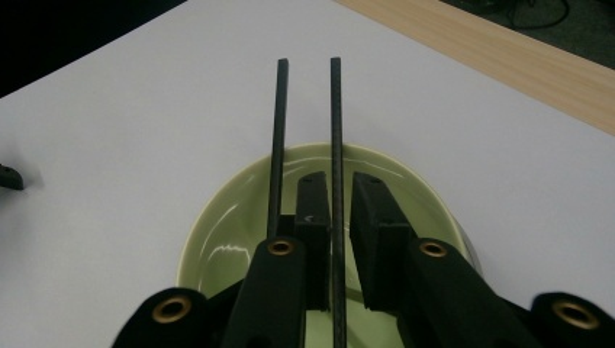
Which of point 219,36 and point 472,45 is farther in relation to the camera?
point 219,36

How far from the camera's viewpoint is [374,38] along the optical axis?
313mm

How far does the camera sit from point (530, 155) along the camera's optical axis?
224 millimetres

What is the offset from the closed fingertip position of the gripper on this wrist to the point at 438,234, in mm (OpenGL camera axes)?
(50, -20, -28)

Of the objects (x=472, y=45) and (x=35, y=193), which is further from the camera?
(x=472, y=45)

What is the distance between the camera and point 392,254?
0.249ft

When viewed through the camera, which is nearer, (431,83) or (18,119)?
(431,83)

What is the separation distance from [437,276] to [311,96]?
0.238 meters

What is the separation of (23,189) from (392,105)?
32.1 centimetres

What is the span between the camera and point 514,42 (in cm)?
32.0

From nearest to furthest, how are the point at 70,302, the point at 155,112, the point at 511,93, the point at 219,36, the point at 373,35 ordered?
the point at 70,302
the point at 511,93
the point at 155,112
the point at 373,35
the point at 219,36

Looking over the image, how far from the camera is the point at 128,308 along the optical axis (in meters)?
0.202

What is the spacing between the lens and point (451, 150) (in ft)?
0.769

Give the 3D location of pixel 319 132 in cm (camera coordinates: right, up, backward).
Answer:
(1.0, 3.4, -25.9)

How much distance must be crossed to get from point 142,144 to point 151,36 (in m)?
0.164

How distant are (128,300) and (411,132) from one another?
234mm

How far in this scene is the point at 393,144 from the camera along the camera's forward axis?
244mm

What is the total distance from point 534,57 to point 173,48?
37.3cm

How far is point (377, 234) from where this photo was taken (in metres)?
0.075

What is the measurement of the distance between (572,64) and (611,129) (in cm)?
8.0

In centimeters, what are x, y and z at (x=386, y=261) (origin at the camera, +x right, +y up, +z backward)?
(1.9, -2.1, -7.6)

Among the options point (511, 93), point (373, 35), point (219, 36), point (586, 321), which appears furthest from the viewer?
point (219, 36)

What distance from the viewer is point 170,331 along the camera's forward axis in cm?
5.5

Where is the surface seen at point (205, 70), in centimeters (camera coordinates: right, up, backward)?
(-10.3, 10.5, -31.9)

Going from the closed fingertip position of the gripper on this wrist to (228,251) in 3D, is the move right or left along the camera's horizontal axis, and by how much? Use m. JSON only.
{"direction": "left", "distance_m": 0.050}

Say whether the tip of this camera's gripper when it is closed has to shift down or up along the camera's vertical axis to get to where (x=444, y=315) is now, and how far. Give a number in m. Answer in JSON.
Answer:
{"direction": "down", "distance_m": 0.018}

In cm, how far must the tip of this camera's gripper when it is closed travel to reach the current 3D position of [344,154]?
5.6
